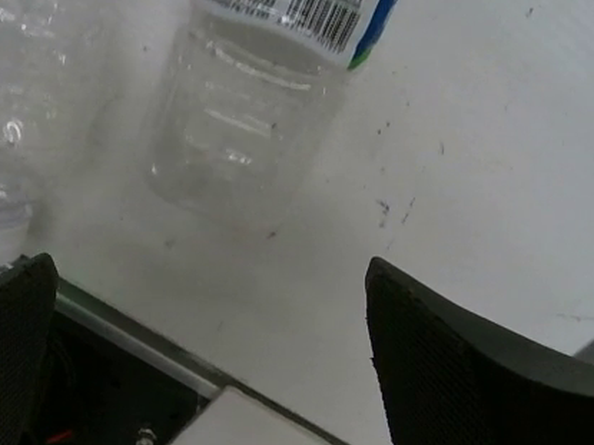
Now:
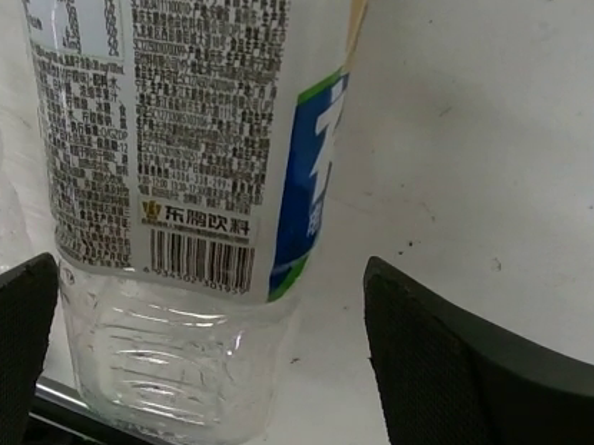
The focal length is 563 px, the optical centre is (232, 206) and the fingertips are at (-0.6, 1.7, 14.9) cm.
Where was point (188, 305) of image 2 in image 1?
[292, 61]
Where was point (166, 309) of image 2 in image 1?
[273, 66]
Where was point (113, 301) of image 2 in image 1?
[235, 54]
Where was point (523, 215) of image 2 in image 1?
[464, 108]
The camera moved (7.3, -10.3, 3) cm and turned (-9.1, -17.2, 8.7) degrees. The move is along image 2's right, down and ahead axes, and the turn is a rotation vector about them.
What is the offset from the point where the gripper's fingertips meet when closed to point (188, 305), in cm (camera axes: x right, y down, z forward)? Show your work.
In image 1: (292, 61)
Lens distortion: small
Without the rotation = (292, 61) rotated by (9.1, 17.2, -8.7) degrees = (449, -78)
Shift in y = -78 - 305 = -383 px
Pixels from centre = -78 - 206 = -284 px
Depth = (focal length * move down - pixels from centre * move ahead) / shift = (563 * (-10.3) - (-284) * 3) / (-383) = (-5798.9 - (-852)) / (-383) = -4946.9 / (-383) = 12.9 cm
Right of the camera = (x - centre x) * depth / focal length = (188 - 232) * 12.9 / 563 = -1.0 cm
Down from the camera = (y - centre y) * depth / focal length = (305 - 206) * 12.9 / 563 = 2.3 cm
From the fingertips = (right, down, depth) - fingertips = (-1.0, 2.3, 12.9) - (-0.6, 1.7, 14.9) = (-0.4, 0.6, -2.0) cm
Between the fingers? maybe
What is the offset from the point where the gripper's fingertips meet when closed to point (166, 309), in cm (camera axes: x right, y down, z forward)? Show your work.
In image 1: (273, 66)
Lens distortion: small
Without the rotation = (273, 66) rotated by (9.1, 17.2, -8.7) degrees = (427, -66)
Shift in y = -66 - 309 = -375 px
Pixels from centre = -66 - 206 = -272 px
Depth = (focal length * move down - pixels from centre * move ahead) / shift = (563 * (-10.3) - (-272) * 3) / (-375) = (-5798.9 - (-816)) / (-375) = -4982.9 / (-375) = 13.3 cm
Right of the camera = (x - centre x) * depth / focal length = (166 - 232) * 13.3 / 563 = -1.6 cm
Down from the camera = (y - centre y) * depth / focal length = (309 - 206) * 13.3 / 563 = 2.4 cm
From the fingertips = (right, down, depth) - fingertips = (-1.6, 2.4, 13.3) - (-0.6, 1.7, 14.9) = (-1.0, 0.7, -1.6) cm
Between the fingers? yes
